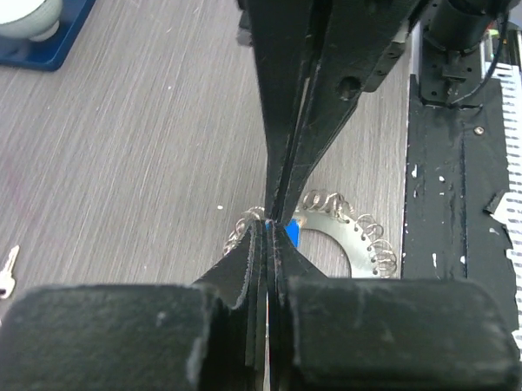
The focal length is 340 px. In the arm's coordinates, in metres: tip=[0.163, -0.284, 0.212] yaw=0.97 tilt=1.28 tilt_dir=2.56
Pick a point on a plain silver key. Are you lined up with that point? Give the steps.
Plain silver key: pixel (5, 283)
Where the gripper would land, going straight down: (283, 285)
Offset right in the picture ~ -0.279 m
Offset up in the picture ~ 0.003 m
Picture right, in the arm's axes = (cos(yaw), sin(yaw)) = (cos(0.97), sin(0.97)) = (0.565, 0.825)
Picture up, in the arm's axes = (-sin(yaw), cos(yaw)) = (-0.825, 0.565)
Move = offset right * picture right + offset up * picture up = -0.279 * (0.565, 0.825) + 0.003 * (-0.825, 0.565) = (-0.160, -0.228) m
Goal = tip + move = (0.163, -0.284) + (-0.160, -0.228) = (0.003, -0.512) m
Length of the move = sqrt((-0.160)**2 + (-0.228)**2) = 0.279 m
Lined up (within 0.02 m)? 0.279 >= 0.02, so no
